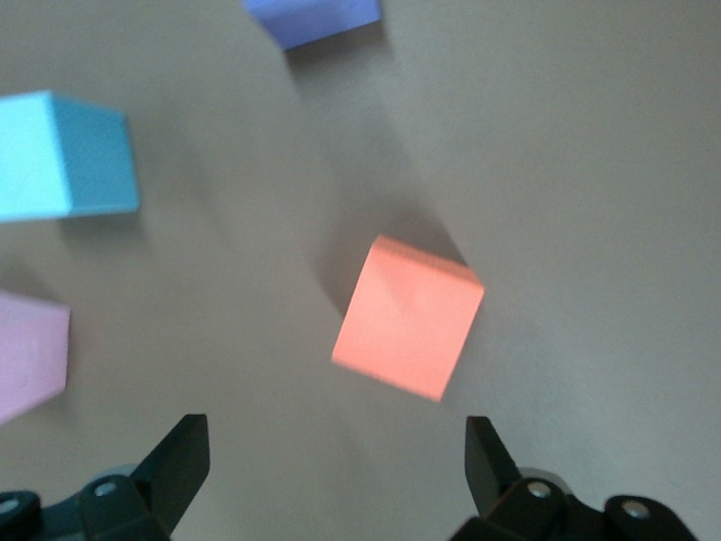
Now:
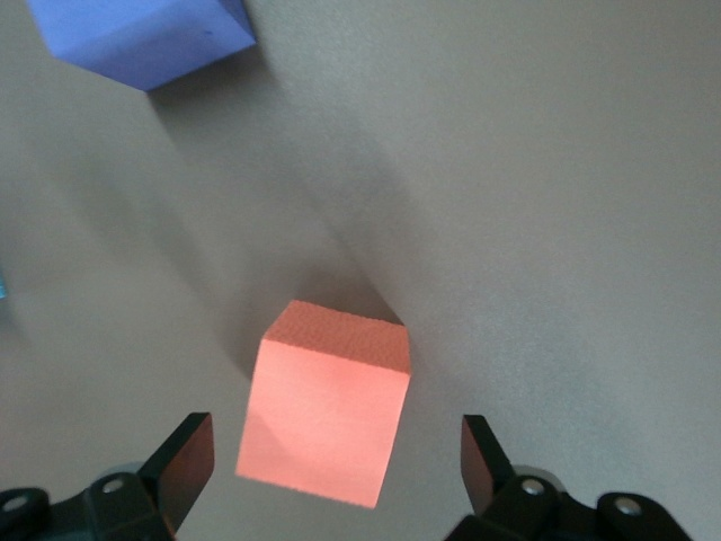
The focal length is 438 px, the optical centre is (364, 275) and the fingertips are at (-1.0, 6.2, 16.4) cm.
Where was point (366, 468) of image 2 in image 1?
[438, 364]
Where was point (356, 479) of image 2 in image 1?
[429, 372]
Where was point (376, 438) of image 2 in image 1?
[450, 339]
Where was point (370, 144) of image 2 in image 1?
[460, 112]
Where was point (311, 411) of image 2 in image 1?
[400, 311]
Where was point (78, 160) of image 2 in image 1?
[220, 100]
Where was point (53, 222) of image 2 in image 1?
[190, 150]
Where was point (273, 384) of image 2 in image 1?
[372, 287]
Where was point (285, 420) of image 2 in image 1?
[378, 317]
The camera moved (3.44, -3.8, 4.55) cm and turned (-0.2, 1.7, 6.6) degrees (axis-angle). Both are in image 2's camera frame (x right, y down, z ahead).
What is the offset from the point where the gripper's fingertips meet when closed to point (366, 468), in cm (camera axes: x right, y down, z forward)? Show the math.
Match in image 1: (438, 364)
Lens distortion: small
With the camera's turn undone = (438, 364) rotated by (0.2, -1.7, -6.6) degrees = (434, 354)
Disparity in y = 354 − 468 = -114 px
Pixels from centre = 354 − 275 = 79 px
Depth = (focal length × move down − pixels from centre × move ahead) / disparity = (438 × (-3.8) − 79 × 4.55) / (-114) = (-1664.4 − 359.45) / (-114) = -2023.85 / (-114) = 17.8 cm
Right of the camera = (x − centre x) × depth / focal length = (366 − 364) × 17.8 / 438 = 0.1 cm
Down from the camera = (y − centre y) × depth / focal length = (468 − 275) × 17.8 / 438 = 7.8 cm
Offset = (right, down, depth) − fingertips = (0.1, 7.8, 17.8) − (-1.0, 6.2, 16.4) = (1.1, 1.6, 1.4) cm
Between the fingers? maybe
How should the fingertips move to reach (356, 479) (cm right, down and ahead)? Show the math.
Match in image 1: (429, 372)
Lens distortion: small
With the camera's turn undone = (429, 372) rotated by (0.2, -1.7, -6.6) degrees = (426, 363)
Disparity in y = 363 − 479 = -116 px
Pixels from centre = 363 − 275 = 88 px
Depth = (focal length × move down − pixels from centre × move ahead) / disparity = (438 × (-3.8) − 88 × 4.55) / (-116) = (-1664.4 − 400.4) / (-116) = -2064.8 / (-116) = 17.8 cm
Right of the camera = (x − centre x) × depth / focal length = (356 − 364) × 17.8 / 438 = -0.3 cm
Down from the camera = (y − centre y) × depth / focal length = (479 − 275) × 17.8 / 438 = 8.3 cm
Offset = (right, down, depth) − fingertips = (-0.3, 8.3, 17.8) − (-1.0, 6.2, 16.4) = (0.7, 2.1, 1.4) cm
Between the fingers? no
